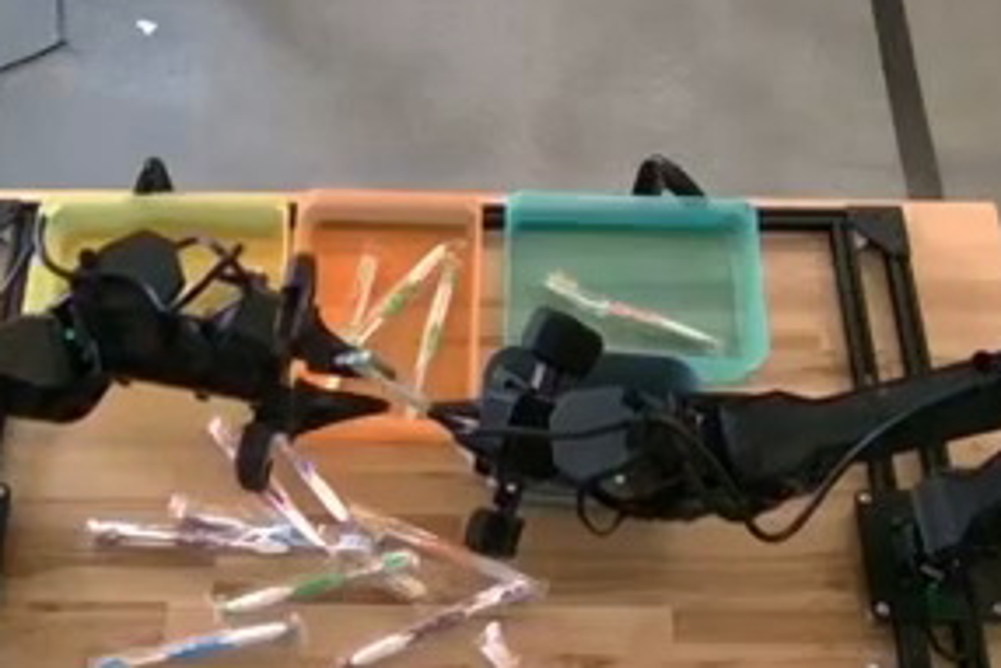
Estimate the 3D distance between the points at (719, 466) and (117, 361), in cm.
43.3
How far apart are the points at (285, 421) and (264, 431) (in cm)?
3.0
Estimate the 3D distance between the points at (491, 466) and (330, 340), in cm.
16.5
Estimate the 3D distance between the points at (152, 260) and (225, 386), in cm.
11.3
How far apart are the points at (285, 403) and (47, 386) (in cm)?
16.7
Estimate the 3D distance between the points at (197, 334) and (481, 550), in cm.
25.9
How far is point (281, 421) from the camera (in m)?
0.810
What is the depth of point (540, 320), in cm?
81.6
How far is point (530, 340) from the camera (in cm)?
81.7
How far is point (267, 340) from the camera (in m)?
0.764
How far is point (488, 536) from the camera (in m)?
0.802
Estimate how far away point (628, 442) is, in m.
0.691
